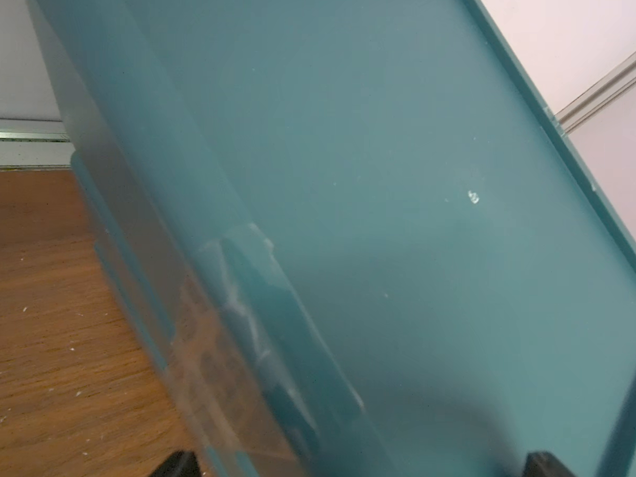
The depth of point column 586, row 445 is 104 mm.
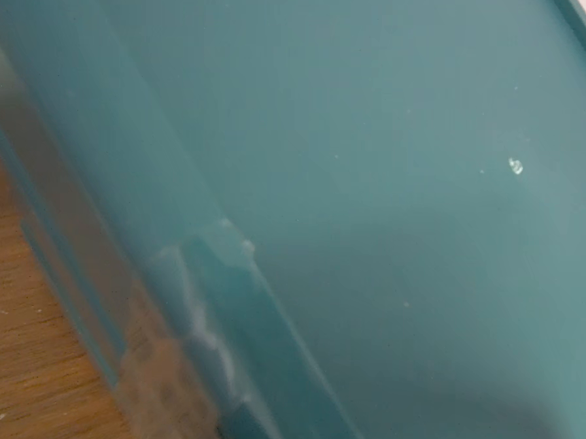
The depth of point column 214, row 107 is 90 mm.
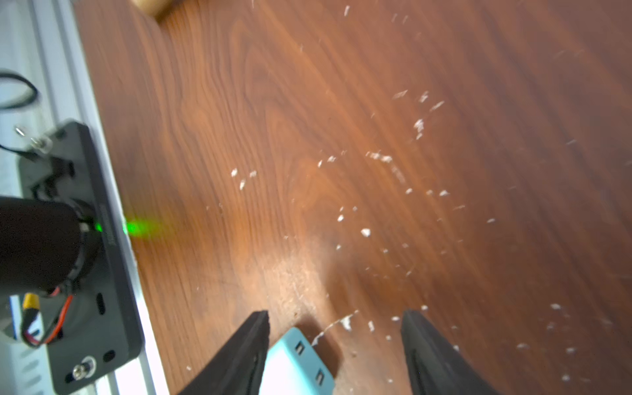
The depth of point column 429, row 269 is 133 mm.
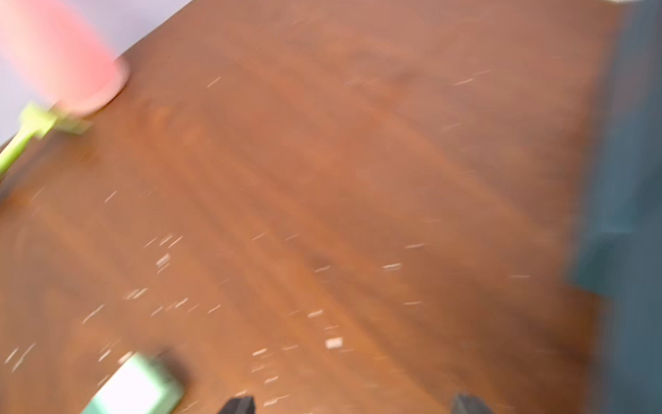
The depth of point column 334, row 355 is 247 mm.
